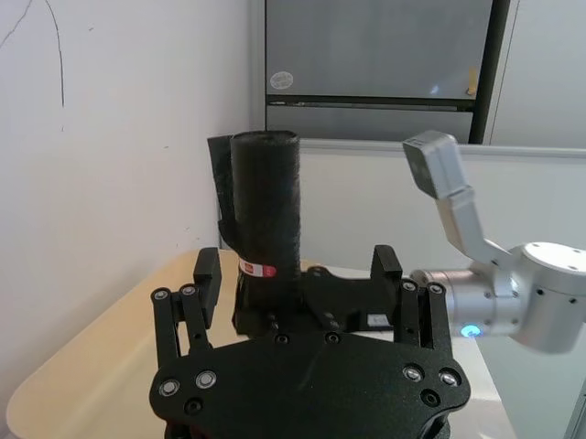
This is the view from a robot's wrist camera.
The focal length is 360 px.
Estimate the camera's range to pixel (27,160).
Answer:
Around 36.7 centimetres.
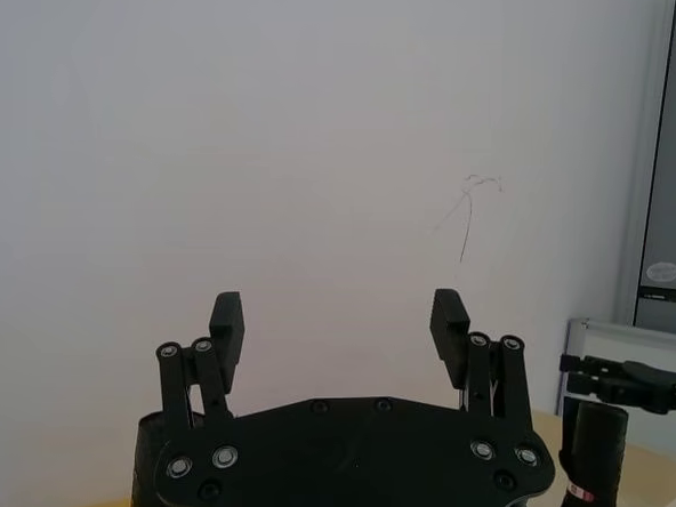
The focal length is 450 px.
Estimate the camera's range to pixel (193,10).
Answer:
Around 42.2 centimetres.
